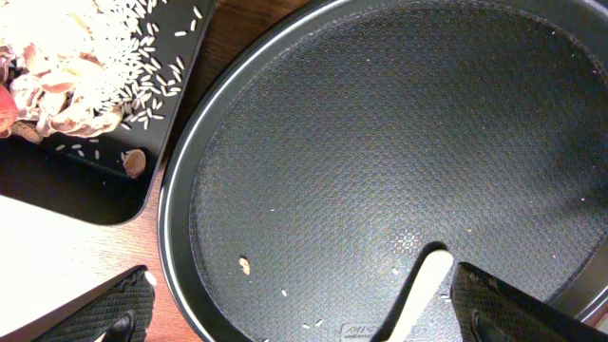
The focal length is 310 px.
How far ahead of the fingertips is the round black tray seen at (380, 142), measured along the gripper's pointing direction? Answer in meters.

Approx. 0.121 meters

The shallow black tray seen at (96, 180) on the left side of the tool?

Yep

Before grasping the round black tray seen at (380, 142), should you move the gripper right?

Yep

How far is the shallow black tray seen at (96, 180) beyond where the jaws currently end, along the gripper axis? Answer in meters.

Approx. 0.087 meters

